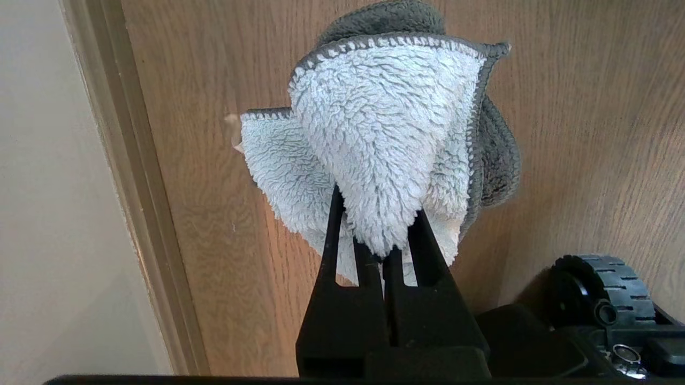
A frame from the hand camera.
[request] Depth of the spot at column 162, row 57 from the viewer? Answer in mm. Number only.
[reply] 416
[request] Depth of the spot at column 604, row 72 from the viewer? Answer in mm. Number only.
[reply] 421
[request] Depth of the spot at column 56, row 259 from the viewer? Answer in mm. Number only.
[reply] 349
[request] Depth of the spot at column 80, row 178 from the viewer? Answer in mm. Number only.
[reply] 372
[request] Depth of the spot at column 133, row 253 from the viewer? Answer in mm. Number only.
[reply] 463
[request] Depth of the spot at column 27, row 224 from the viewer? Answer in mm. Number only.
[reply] 317
